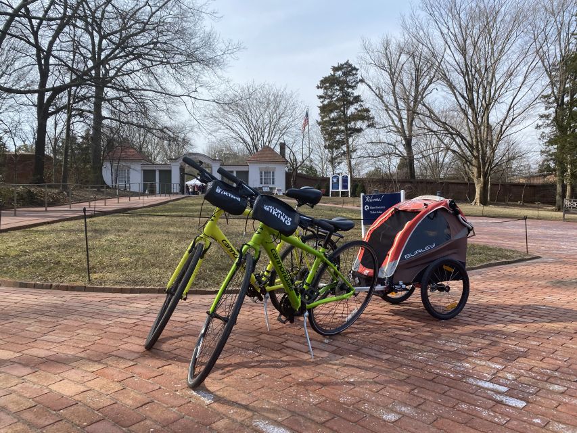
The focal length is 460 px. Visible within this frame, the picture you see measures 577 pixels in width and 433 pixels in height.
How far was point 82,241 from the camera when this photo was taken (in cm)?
962

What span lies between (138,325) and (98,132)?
20.3 m

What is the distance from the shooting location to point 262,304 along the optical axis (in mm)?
5504

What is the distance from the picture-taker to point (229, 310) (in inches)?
128

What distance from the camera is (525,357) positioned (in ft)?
12.4

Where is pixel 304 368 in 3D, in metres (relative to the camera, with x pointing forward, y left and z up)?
(3.45, -0.12, -1.14)

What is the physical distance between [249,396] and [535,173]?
63.1m

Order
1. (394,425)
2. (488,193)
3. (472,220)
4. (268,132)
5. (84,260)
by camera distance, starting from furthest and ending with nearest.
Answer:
(268,132), (488,193), (472,220), (84,260), (394,425)

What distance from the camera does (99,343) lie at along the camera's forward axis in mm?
3922

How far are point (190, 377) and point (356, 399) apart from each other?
1.10 m

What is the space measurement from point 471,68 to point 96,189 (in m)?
27.3

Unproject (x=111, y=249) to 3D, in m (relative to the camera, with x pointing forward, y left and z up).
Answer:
(8.84, 3.39, -0.63)

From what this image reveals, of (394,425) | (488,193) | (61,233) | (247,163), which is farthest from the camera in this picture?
(247,163)

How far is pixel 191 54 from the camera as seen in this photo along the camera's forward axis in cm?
1983

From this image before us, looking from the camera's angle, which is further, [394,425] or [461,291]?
[461,291]

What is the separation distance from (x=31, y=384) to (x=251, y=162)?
142 feet

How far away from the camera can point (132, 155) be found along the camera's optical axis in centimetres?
4478

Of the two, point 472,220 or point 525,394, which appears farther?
point 472,220

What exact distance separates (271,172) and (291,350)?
42.8 metres

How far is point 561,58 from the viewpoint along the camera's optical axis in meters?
34.2

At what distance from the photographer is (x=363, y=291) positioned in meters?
4.66

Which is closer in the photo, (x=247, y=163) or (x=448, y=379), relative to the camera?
(x=448, y=379)

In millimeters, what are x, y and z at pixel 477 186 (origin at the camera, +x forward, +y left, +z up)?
(37562, -15363, 2450)
